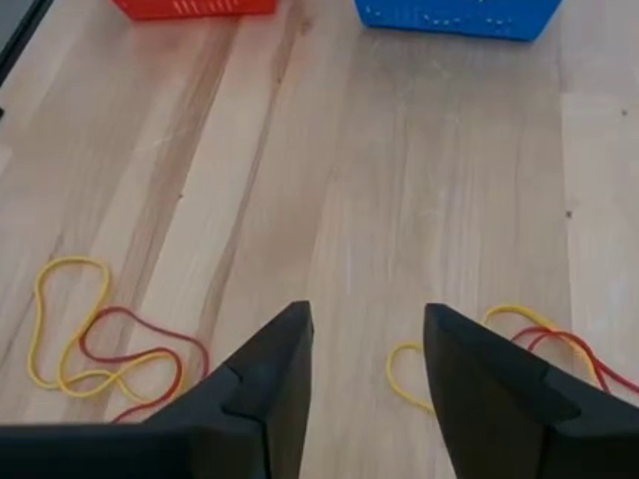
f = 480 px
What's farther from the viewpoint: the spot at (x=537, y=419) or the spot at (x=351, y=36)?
spot at (x=351, y=36)
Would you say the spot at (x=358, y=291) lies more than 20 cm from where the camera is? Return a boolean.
true
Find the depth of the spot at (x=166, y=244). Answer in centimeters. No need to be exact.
30
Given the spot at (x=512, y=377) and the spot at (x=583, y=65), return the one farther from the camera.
spot at (x=583, y=65)
